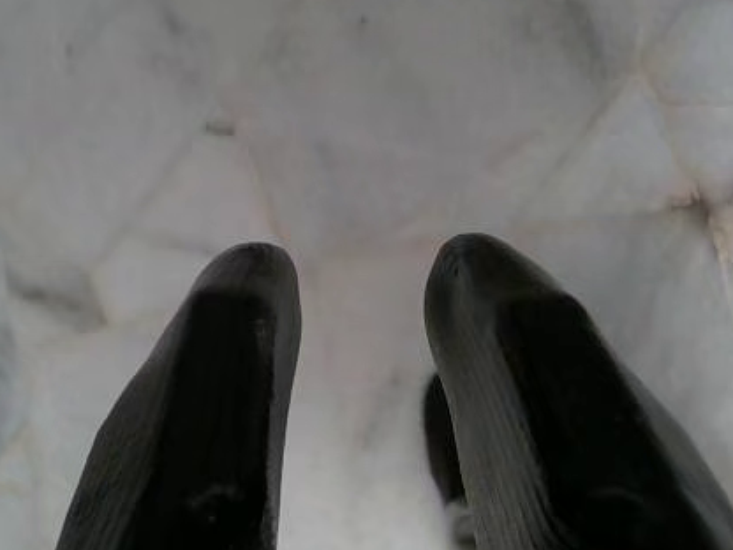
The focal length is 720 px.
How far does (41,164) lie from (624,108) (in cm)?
61.5

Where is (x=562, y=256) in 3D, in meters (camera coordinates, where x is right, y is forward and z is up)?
(0.184, 0.684, 0.019)

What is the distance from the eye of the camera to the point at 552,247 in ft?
2.249

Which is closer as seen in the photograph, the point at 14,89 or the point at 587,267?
the point at 587,267

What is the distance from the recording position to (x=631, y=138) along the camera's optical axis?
0.684 meters

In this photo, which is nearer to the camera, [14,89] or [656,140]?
[656,140]

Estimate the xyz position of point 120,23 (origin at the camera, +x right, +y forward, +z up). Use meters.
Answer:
(-0.277, 0.757, 0.282)

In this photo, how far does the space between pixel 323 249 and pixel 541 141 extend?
0.777 ft

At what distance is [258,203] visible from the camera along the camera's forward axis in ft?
2.347

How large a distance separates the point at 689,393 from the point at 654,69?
0.304m

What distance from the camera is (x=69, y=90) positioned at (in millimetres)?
761

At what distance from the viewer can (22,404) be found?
73.1 cm

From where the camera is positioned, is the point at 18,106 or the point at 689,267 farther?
the point at 18,106

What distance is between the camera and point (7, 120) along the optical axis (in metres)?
0.769

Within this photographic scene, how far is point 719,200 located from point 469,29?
286 millimetres

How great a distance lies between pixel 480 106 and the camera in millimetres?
698

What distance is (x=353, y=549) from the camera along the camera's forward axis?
690 mm

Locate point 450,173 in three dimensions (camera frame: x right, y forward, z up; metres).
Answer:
(0.081, 0.698, 0.100)

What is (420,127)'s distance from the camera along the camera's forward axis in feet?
2.304

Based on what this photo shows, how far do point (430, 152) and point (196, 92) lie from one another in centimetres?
25.7

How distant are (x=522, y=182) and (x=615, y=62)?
14.8cm
